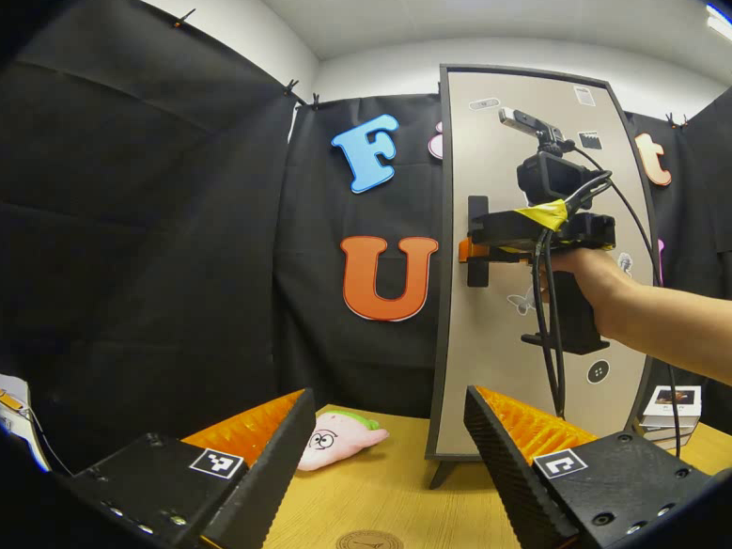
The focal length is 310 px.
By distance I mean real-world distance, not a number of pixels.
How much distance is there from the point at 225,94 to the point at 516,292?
113.1 cm

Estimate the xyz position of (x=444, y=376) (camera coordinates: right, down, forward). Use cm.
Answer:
(12.0, 18.4, 43.8)

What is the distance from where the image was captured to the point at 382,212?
40.15 inches

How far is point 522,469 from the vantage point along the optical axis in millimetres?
72

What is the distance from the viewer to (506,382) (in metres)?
0.407

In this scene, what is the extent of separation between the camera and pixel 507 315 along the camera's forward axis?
41.8cm

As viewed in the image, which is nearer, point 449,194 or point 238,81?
point 449,194

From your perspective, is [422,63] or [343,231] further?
[422,63]

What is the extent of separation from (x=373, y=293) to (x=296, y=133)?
828 mm

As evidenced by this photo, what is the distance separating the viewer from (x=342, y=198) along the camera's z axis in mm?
1079

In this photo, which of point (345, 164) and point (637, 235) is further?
point (345, 164)

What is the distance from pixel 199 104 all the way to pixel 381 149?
0.713 meters

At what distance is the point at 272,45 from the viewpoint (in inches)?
55.03

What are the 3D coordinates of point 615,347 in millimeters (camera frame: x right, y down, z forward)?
(405, 148, 359)

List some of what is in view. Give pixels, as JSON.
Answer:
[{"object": "bench", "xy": [411, 501]}]

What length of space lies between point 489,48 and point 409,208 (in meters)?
1.603

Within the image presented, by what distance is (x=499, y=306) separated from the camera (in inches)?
16.63

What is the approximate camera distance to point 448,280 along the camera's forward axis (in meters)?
0.448
